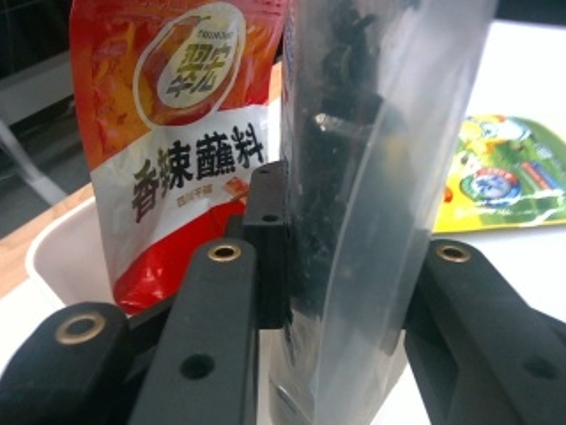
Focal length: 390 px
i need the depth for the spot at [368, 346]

0.075 metres

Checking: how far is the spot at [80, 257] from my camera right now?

0.207 metres

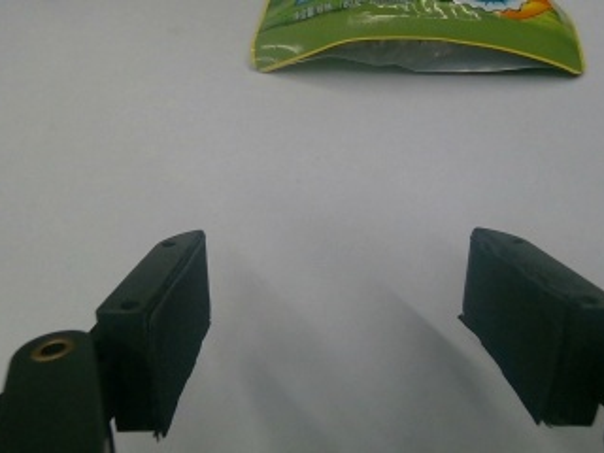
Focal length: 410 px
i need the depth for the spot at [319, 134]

0.167 metres

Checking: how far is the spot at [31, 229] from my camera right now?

0.151 metres

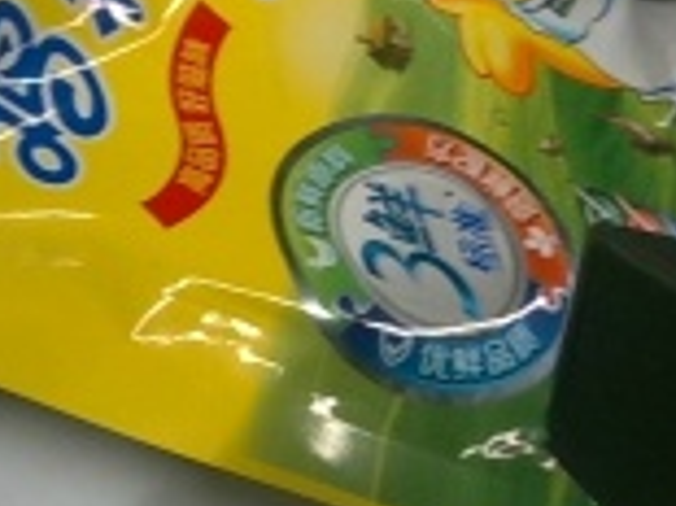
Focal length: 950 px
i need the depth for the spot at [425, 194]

0.136 metres

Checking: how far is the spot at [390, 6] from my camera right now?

0.150 metres

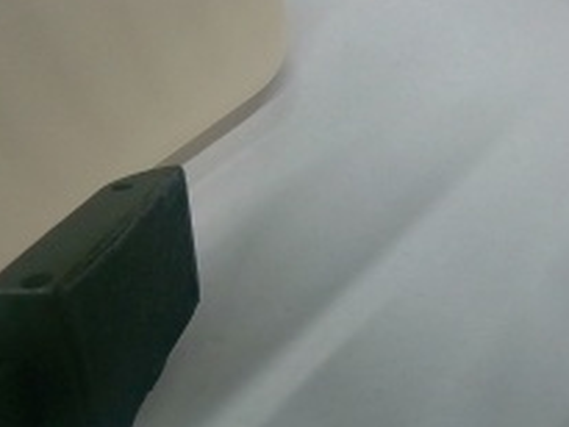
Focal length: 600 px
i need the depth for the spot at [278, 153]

0.159 metres

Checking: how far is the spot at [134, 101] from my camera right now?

0.134 metres

